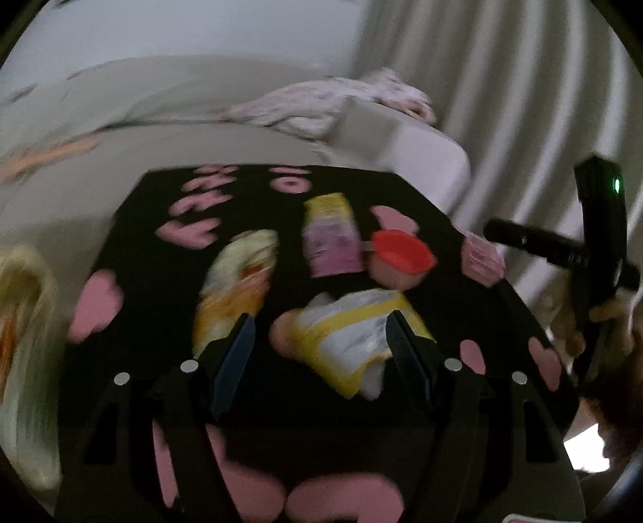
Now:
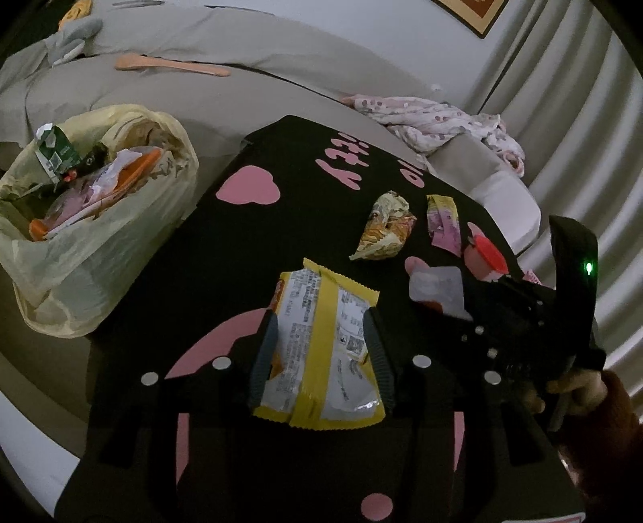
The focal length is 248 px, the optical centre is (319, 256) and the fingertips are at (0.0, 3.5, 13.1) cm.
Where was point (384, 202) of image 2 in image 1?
[228, 258]
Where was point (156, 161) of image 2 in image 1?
[14, 325]
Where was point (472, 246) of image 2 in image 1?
[372, 252]
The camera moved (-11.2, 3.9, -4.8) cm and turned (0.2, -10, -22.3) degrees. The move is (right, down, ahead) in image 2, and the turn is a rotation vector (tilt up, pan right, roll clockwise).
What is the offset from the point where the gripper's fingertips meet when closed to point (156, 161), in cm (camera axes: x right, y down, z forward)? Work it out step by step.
Same point in image 1: (14, 325)
Lens distortion: too large to triangulate
Estimated depth ≈ 16.5 cm
Right of the camera ≈ -13.9 cm
Down from the camera ≈ -8.1 cm
From the fingertips = (right, down, depth) - fingertips = (-13.9, -8.1, 16.5) - (0.0, 3.5, 13.1) = (-13.9, -11.6, 3.4) cm
Would the fingertips close on that exact spot? no
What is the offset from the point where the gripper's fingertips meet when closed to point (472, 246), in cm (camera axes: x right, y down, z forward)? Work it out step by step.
Same point in image 1: (372, 252)
Lens distortion: too large to triangulate
Estimated depth ≈ 28.2 cm
Right of the camera ≈ 20.2 cm
Down from the camera ≈ -1.4 cm
From the fingertips = (right, down, depth) - fingertips = (20.2, -1.4, 28.2) - (0.0, 3.5, 13.1) = (20.2, -4.9, 15.1) cm
Would the fingertips close on that exact spot? no
